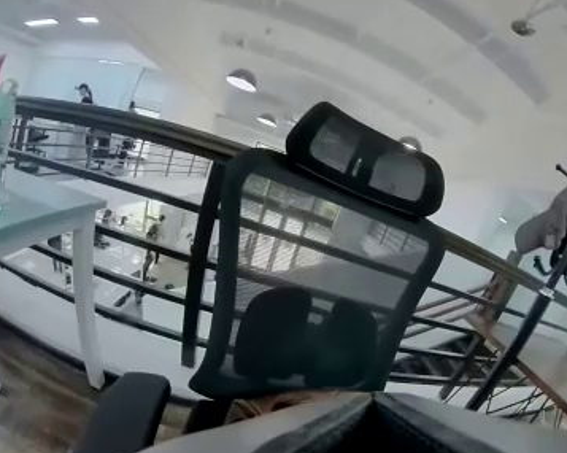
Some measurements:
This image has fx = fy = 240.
What depth would a depth sensor at the camera report for the spot at (416, 364) (mm)?
~2157 mm
What depth would a depth sensor at the camera report for the spot at (316, 212) (mm)?
~498 mm
What depth would a depth sensor at the camera report for the spot at (526, 196) (mm)?
~2432 mm
